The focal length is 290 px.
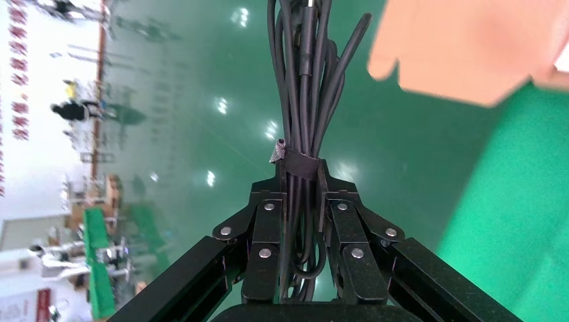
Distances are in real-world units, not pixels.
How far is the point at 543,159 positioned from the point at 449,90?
0.143 metres

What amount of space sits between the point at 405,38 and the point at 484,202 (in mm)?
270

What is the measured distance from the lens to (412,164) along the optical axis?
0.483 m

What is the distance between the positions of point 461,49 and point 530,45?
0.073 meters

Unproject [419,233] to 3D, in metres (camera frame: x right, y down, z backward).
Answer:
(0.221, 0.114, -0.478)

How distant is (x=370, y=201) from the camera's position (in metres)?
0.541

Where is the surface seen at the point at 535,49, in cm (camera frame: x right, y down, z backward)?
(28.6, -13.2, -33.1)

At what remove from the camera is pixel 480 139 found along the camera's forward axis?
0.410m

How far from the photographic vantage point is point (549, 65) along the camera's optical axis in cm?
32.9

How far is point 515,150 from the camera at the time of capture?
383 millimetres

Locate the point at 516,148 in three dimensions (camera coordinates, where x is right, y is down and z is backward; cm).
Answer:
(30.5, -2.1, -38.1)

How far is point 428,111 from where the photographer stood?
45.8 centimetres

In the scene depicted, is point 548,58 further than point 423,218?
No

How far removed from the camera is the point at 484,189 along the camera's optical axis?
41.0 centimetres

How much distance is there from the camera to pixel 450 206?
44.3 centimetres

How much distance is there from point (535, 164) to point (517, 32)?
16.4cm

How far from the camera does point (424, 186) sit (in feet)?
1.543

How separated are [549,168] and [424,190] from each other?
6.15 inches

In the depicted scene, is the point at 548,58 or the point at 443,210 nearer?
the point at 548,58

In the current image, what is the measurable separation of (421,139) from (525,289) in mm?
243
